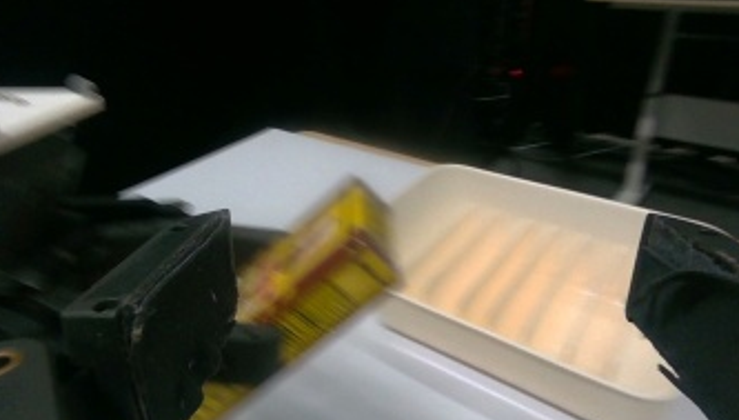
depth to point x=358, y=103: 1.8m
closest between point x=389, y=398 and point x=429, y=10: point x=389, y=398
distance camera to point x=291, y=278: 0.2m
